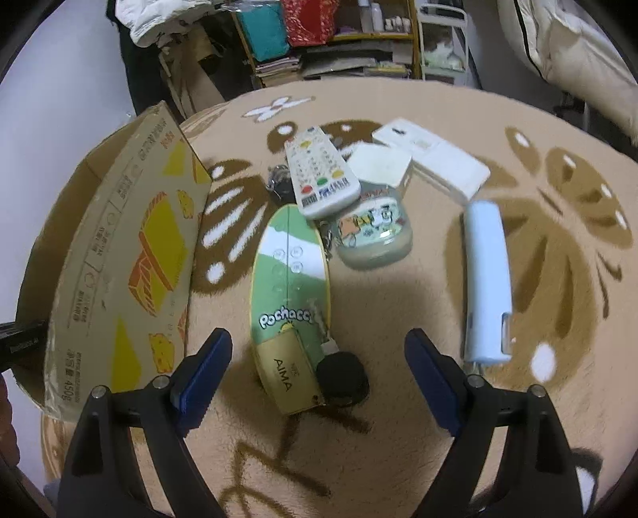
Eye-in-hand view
**How far from the camera would you say the cartoon-printed pouch near (x=373, y=227) is, in centimetres?**
14.7

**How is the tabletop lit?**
It is brightly lit, with soft shadows beside the objects.

**The tan patterned blanket near (x=399, y=438) — depth, in centimetres?**
10.5

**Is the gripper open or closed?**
The gripper is open, with its two jaws spread apart.

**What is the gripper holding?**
Nothing

